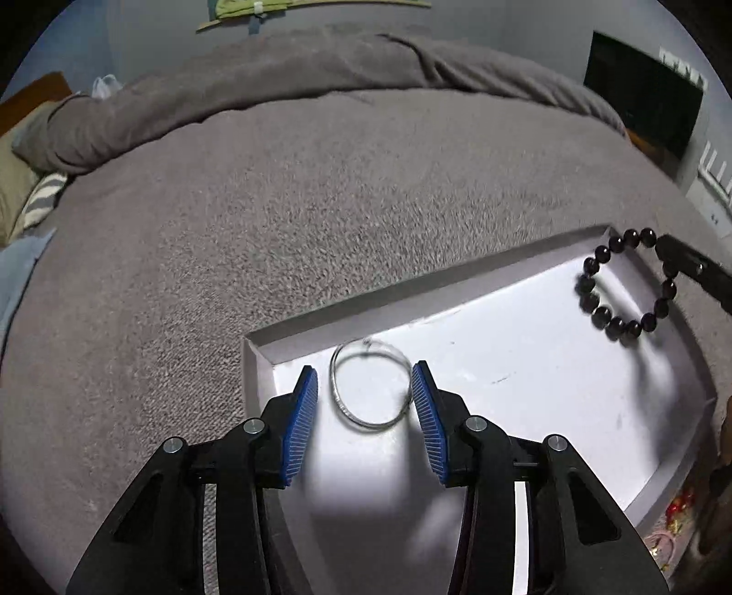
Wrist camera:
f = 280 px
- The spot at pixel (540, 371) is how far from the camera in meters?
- 0.14 m
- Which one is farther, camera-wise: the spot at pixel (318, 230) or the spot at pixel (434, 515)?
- the spot at pixel (318, 230)
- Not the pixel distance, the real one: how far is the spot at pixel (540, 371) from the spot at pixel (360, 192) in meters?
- 0.20 m
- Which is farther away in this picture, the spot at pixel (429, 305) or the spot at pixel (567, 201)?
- the spot at pixel (567, 201)
